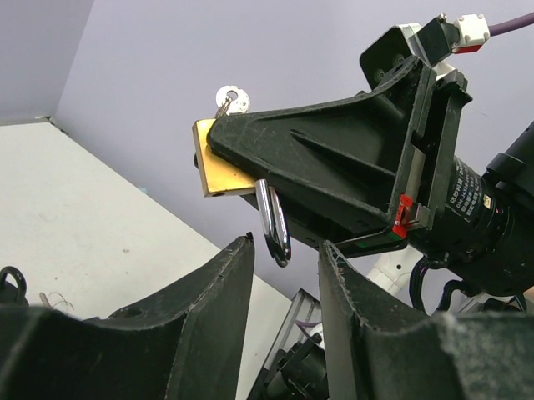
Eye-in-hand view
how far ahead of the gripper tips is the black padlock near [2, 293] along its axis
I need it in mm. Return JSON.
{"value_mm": 99}
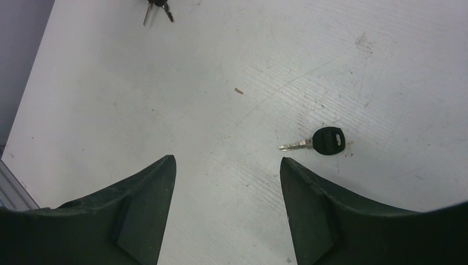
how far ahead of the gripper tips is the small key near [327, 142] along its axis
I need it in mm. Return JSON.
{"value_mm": 55}
